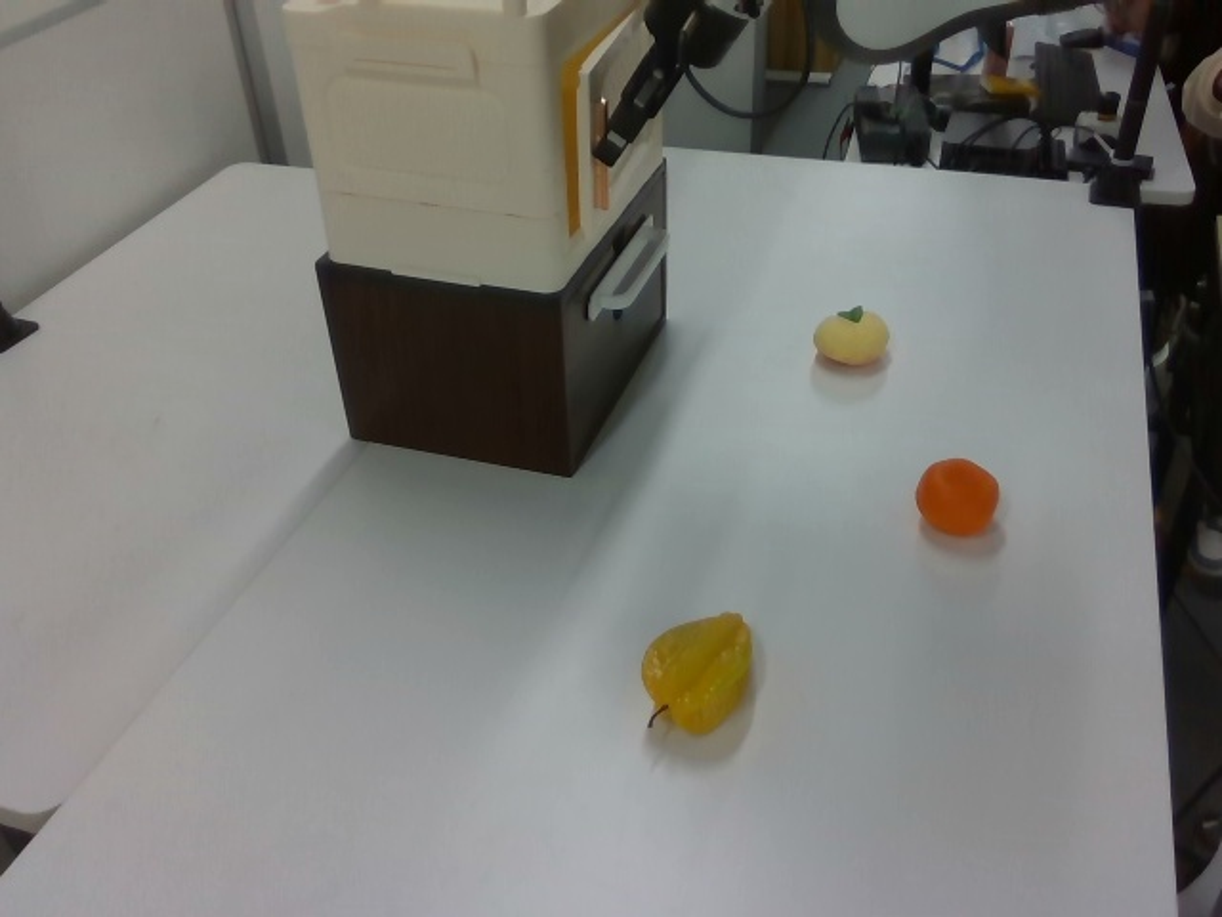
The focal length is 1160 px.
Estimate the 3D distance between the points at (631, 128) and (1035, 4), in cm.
33.7
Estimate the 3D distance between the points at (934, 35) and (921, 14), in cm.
2.4
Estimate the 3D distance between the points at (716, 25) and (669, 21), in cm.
3.8
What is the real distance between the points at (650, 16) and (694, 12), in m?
0.041
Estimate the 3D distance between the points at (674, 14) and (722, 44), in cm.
4.6
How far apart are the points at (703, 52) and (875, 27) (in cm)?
17.7
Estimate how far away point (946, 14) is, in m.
0.784
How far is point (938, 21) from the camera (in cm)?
78.8
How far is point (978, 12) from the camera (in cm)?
78.6
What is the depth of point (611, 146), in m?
1.016
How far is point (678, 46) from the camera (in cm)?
92.3
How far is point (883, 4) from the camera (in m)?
0.777
